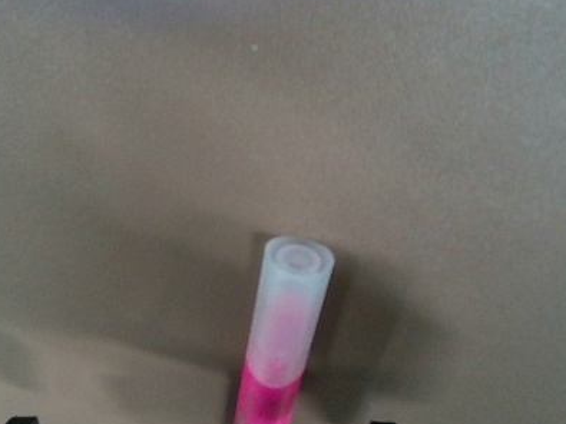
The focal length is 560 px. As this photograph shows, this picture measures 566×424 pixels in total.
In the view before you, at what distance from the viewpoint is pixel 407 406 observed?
6.08 inches

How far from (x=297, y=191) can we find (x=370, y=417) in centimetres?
7.7

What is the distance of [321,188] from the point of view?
120 millimetres

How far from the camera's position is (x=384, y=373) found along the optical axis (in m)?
0.149

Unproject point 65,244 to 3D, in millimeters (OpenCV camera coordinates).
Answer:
(-55, 8, 135)

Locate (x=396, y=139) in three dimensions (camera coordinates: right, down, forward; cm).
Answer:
(2.2, -1.4, 11.3)

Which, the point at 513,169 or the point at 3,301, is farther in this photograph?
the point at 3,301

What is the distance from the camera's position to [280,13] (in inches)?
4.02

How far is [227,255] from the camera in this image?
0.434 feet

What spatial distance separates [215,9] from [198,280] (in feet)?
0.212

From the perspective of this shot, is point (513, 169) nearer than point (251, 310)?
Yes

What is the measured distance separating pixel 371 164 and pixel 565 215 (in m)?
0.041

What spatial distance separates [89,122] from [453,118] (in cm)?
7.4

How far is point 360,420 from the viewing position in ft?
0.524

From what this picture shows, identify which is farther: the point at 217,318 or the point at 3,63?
the point at 217,318

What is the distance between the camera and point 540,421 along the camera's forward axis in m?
0.153

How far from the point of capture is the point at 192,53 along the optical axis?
107 mm

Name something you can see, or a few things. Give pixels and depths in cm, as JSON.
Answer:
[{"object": "pink marker", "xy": [271, 404], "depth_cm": 14.2}]
